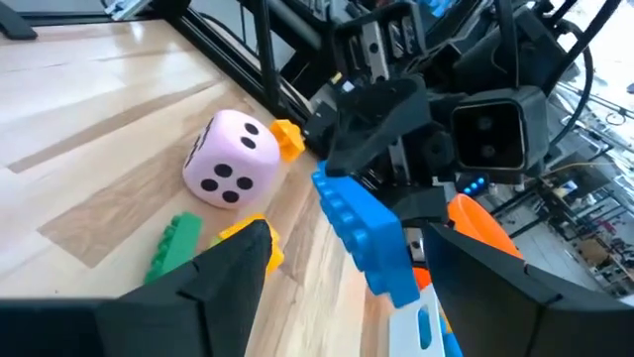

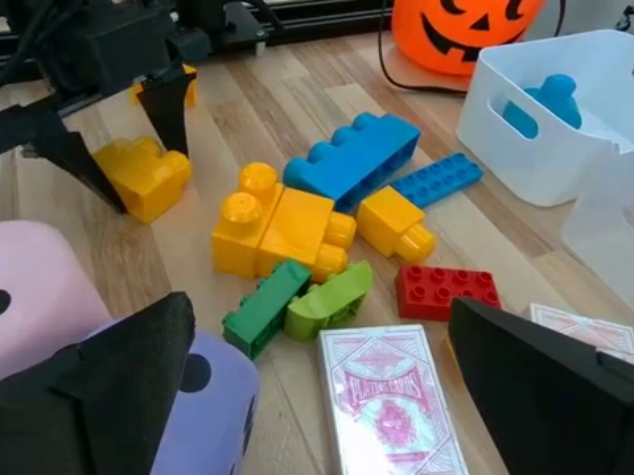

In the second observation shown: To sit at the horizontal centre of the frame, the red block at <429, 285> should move left.
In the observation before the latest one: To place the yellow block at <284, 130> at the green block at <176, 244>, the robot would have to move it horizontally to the left in the image.
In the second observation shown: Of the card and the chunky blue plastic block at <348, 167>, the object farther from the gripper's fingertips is the chunky blue plastic block.
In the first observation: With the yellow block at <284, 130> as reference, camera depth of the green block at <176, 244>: closer.
